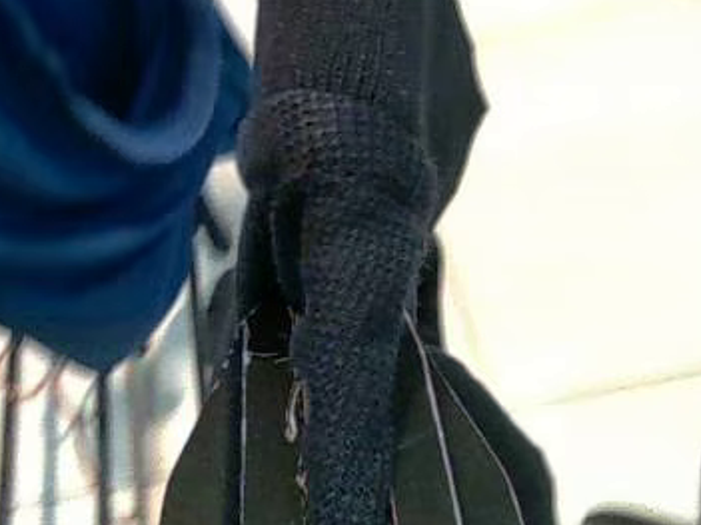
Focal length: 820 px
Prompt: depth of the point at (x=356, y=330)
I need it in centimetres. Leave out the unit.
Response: 7

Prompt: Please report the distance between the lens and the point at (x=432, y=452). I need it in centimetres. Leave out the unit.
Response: 7

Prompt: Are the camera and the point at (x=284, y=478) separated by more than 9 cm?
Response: No

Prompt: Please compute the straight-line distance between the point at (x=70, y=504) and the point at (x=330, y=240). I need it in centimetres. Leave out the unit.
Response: 88

